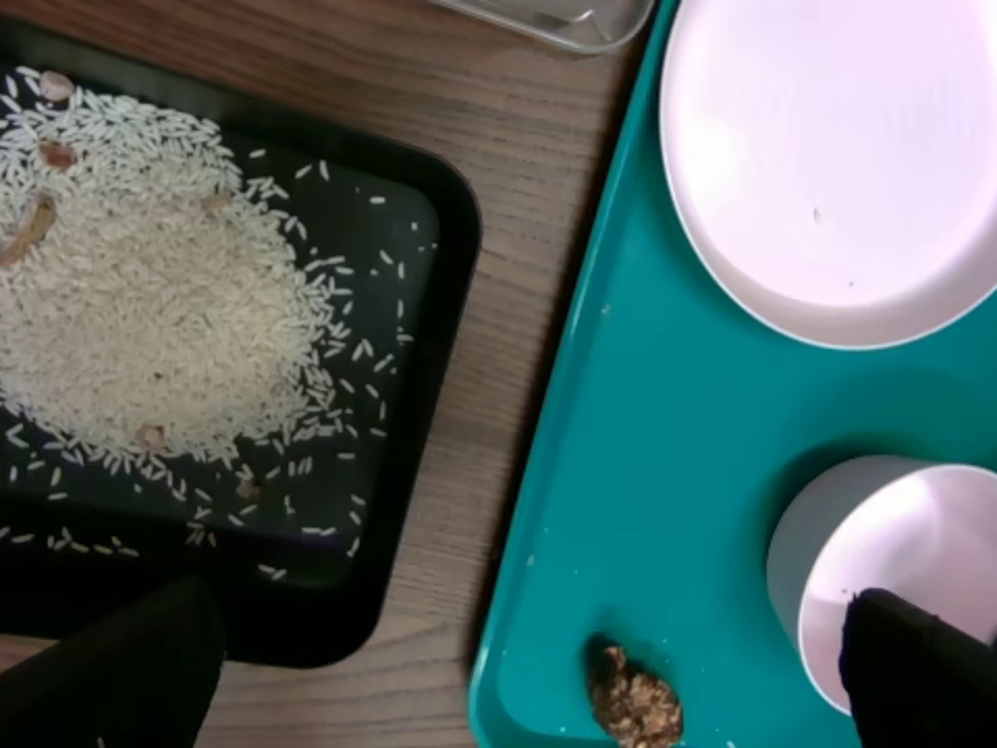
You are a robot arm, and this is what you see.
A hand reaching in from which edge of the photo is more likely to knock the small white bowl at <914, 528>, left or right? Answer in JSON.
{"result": "right"}
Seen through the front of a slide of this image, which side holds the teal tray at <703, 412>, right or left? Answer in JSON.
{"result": "right"}
